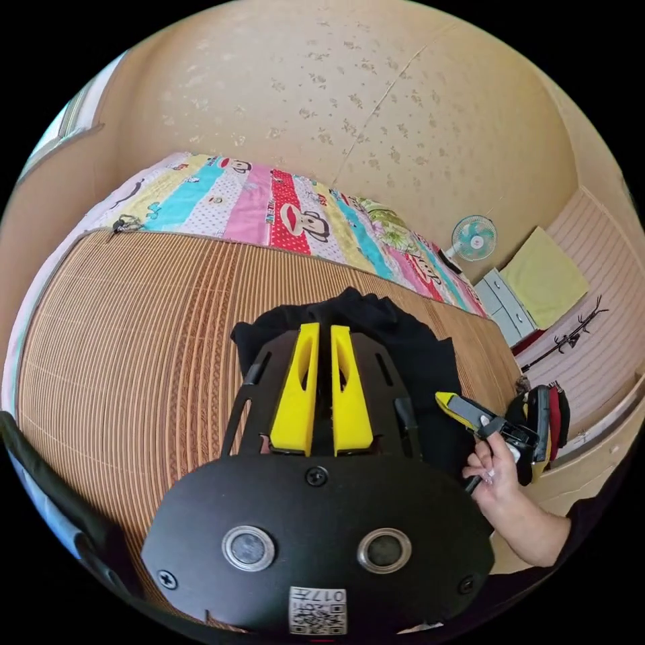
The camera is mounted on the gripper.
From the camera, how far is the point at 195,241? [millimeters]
The distance from the camera to the point at 195,241 is 313 mm.
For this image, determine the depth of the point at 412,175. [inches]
The distance from the camera to the point at 412,175 is 34.9 in.
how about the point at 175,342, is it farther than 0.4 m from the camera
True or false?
False.
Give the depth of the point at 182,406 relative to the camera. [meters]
In camera coordinates, the point at 182,406 has a depth of 0.177 m.
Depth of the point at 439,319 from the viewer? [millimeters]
The depth of the point at 439,319 is 607 mm.
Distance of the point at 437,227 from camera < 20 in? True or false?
False.
